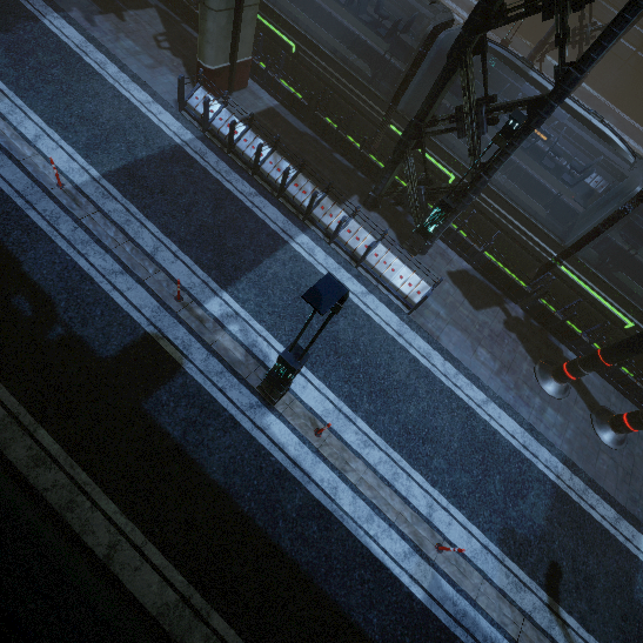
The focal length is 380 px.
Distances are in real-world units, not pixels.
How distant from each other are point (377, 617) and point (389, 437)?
3.79m

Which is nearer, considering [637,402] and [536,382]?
[536,382]

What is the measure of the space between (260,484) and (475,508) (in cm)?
571

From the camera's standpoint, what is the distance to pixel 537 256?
14.0m

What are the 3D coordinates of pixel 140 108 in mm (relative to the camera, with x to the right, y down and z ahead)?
(-6165, -7266, 12660)

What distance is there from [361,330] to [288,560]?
608 cm

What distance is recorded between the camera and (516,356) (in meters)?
12.9

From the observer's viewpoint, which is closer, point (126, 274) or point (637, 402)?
point (126, 274)

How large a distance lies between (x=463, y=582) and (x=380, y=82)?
17253 millimetres

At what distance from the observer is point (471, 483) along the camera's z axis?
33.7 ft

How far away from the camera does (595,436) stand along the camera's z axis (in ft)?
40.6

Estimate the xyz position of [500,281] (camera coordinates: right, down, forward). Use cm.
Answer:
(669, -152, 1397)

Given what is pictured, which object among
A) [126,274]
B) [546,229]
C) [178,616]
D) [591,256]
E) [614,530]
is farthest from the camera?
[591,256]

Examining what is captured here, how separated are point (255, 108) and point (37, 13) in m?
8.10

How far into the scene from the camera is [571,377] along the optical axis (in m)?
12.1

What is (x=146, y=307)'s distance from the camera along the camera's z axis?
9644 mm

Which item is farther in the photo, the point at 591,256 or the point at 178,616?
the point at 591,256

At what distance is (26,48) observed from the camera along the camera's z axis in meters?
12.3

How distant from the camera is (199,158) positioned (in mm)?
12481

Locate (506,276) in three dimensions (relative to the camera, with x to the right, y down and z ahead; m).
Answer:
(6.79, -1.66, 13.71)

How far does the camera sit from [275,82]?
1474 cm

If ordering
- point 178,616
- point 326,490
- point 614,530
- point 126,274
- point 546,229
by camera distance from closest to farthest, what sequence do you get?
point 178,616 < point 326,490 < point 126,274 < point 614,530 < point 546,229

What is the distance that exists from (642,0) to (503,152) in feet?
11.9
